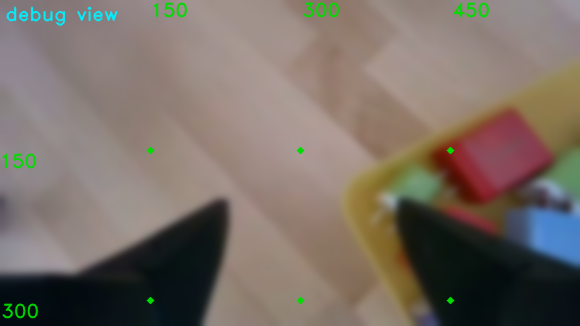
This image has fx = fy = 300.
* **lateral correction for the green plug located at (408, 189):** Right.
